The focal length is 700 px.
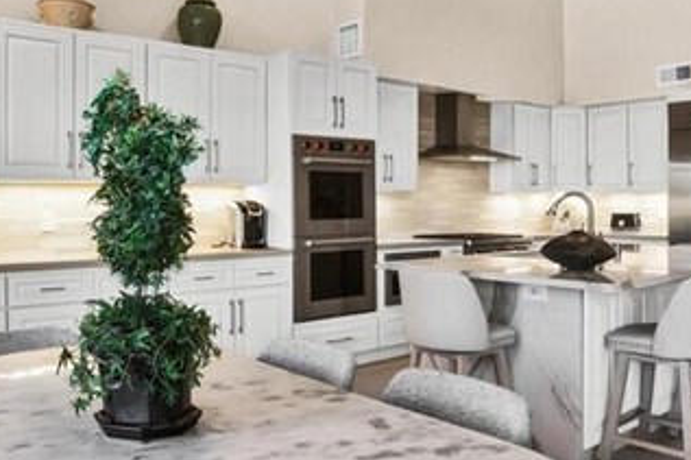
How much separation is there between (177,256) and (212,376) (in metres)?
0.58

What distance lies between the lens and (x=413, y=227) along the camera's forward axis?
6.53m

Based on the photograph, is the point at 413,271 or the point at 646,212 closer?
the point at 413,271

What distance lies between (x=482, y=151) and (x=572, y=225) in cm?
178

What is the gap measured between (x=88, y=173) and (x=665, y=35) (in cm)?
543

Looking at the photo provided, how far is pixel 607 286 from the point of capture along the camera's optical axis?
2.80 m

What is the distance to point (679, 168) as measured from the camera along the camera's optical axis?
6458 mm

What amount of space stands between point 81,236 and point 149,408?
358cm

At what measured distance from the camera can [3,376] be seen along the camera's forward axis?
75.4 inches

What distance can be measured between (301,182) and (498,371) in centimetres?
230

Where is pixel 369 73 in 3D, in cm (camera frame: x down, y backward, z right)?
(-126, -556, 19)

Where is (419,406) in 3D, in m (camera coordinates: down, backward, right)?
(0.44, -1.76, 0.19)

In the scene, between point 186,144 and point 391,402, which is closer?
point 186,144

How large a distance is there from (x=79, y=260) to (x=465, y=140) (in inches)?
147

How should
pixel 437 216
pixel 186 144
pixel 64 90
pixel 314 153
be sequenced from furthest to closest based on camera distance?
pixel 437 216 > pixel 314 153 > pixel 64 90 > pixel 186 144

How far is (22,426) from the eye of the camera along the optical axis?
1.49 m

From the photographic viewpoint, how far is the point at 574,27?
24.1ft

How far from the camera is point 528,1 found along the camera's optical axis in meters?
7.13

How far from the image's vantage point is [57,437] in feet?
4.67

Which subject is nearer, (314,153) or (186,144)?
(186,144)

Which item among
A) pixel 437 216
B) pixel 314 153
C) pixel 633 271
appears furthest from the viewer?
pixel 437 216

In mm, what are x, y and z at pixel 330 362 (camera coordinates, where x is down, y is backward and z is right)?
(385, -2034, -45)

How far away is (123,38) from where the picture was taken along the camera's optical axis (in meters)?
4.42
